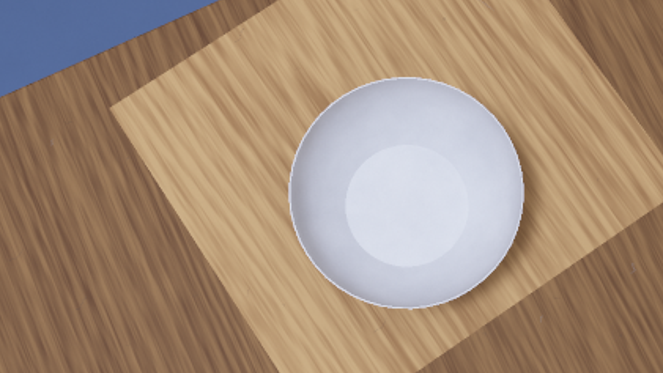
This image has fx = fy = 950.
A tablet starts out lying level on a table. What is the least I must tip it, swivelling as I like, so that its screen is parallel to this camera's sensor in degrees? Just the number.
10

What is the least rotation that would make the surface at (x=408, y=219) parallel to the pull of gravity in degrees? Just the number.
90

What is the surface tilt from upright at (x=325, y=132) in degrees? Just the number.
18

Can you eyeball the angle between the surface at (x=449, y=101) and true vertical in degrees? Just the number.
16

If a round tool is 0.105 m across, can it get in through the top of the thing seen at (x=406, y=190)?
Yes.

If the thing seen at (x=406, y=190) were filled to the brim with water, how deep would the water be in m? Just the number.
0.079

